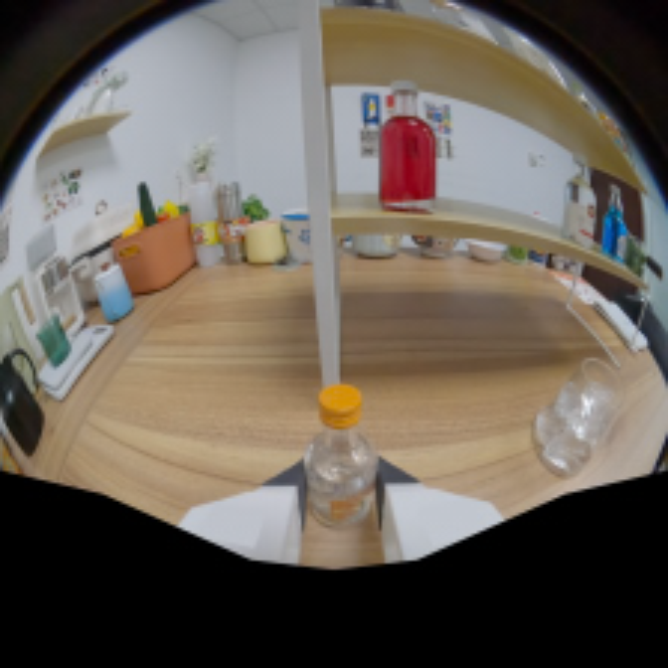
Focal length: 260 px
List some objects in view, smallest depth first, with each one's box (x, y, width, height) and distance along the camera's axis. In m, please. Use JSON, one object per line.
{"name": "red liquid bottle", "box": [379, 81, 56, 131], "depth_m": 0.119}
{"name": "orange storage basket", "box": [113, 215, 84, 80], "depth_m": 0.439}
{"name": "blue and white cup", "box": [280, 209, 33, 53], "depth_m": 0.479}
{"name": "white bowl", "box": [465, 239, 42, 23], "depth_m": 0.523}

